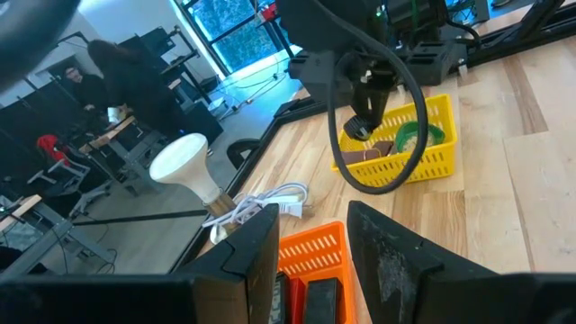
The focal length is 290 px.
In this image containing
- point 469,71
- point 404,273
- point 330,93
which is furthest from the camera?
point 469,71

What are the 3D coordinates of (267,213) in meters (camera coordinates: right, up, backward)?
(-0.007, -0.016, -0.093)

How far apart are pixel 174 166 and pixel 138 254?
258.6 centimetres

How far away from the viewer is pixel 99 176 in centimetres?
372.7

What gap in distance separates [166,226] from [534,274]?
2.963 m

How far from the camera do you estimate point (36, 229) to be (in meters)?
2.360

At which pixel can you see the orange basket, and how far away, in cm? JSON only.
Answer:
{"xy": [310, 252], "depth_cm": 32.9}

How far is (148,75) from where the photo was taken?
10.762ft

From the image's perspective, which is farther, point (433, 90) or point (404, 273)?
point (433, 90)

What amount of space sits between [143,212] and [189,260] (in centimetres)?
312.5

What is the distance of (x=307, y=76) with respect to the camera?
0.280 m

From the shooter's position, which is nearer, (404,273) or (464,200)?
(404,273)

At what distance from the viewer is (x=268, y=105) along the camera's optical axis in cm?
370.2

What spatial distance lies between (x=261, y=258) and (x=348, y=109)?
598mm

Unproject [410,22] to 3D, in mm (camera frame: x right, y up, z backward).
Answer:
(202, 238, -483)

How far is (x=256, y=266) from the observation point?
0.064 metres

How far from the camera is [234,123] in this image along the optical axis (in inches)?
152.55

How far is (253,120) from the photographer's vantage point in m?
3.549
